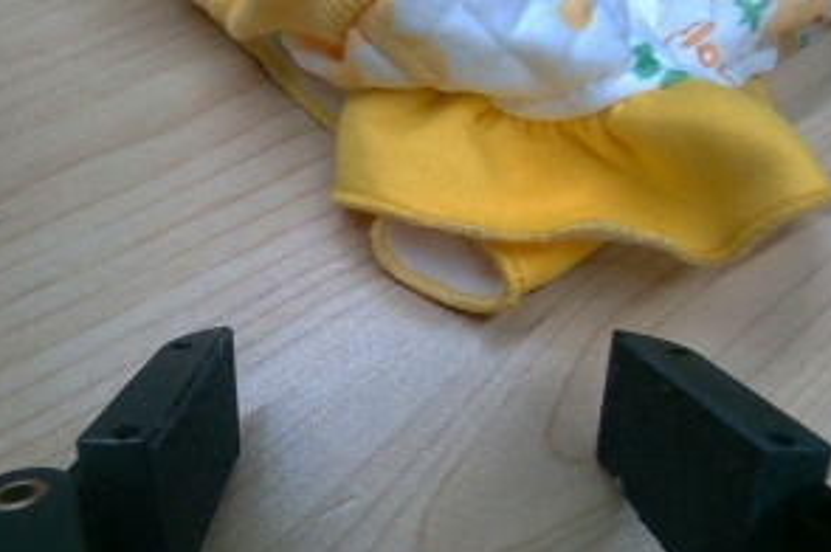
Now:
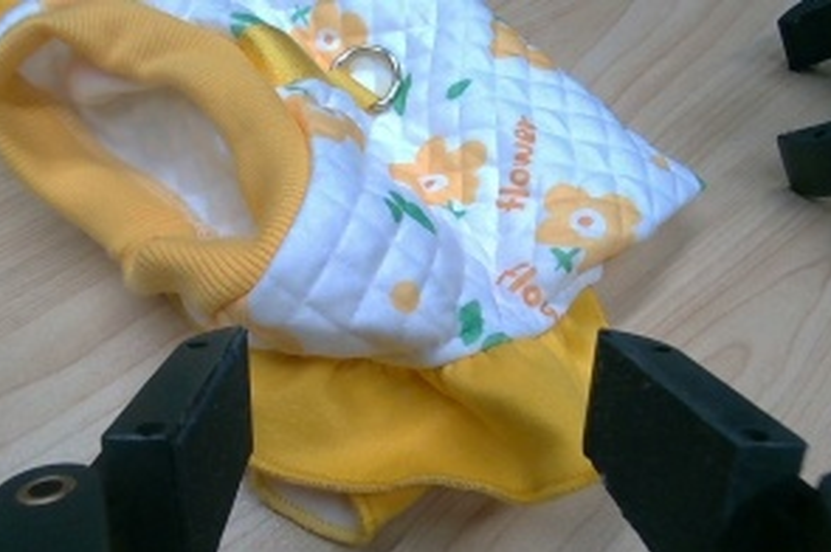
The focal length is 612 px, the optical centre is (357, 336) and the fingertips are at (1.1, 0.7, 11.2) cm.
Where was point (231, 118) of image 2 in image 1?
out of view
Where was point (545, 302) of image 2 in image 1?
[722, 65]
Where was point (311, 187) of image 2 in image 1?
out of view
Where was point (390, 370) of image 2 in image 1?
[536, 127]
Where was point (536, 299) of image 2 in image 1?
[712, 60]
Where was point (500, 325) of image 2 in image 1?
[677, 67]
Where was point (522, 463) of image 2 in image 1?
[710, 215]
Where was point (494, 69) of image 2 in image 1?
out of view
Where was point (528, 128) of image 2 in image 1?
out of view
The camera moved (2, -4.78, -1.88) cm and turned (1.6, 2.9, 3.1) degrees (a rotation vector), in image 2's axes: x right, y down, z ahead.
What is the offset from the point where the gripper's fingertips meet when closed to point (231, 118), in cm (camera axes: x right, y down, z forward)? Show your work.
Match in image 1: out of view, so can't triangulate
Depth by eye ≈ 14.9 cm
Right of the camera = (x − centre x) × depth / focal length = (231 − 357) × 14.9 / 612 = -3.1 cm
Down from the camera = (y − centre y) × depth / focal length = (118 − 336) × 14.9 / 612 = -5.3 cm
Offset = (right, down, depth) − fingertips = (-3.1, -5.3, 14.9) − (1.1, 0.7, 11.2) = (-4.2, -6.0, 3.7) cm
Between the fingers? no
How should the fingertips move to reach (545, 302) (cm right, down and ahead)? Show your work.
Match in image 1: (722, 65)
Lens distortion: small
Corrected for the turn = (722, 65) rotated by (-1.6, -2.9, -3.1) degrees = (663, 75)
Disparity in y = 75 − 302 = -227 px
Pixels from centre = 75 − 336 = -261 px
Depth = (focal length × move down − pixels from centre × move ahead) / disparity = (612 × (-4.78) − (-261) × (-1.88)) / (-227) = (-2925.36 − 490.68) / (-227) = -3416.04 / (-227) = 15.0 cm
Right of the camera = (x − centre x) × depth / focal length = (545 − 357) × 15.0 / 612 = 4.6 cm
Down from the camera = (y − centre y) × depth / focal length = (302 − 336) × 15.0 / 612 = -0.8 cm
Offset = (right, down, depth) − fingertips = (4.6, -0.8, 15.0) − (1.1, 0.7, 11.2) = (3.5, -1.5, 3.8) cm
Between the fingers? no
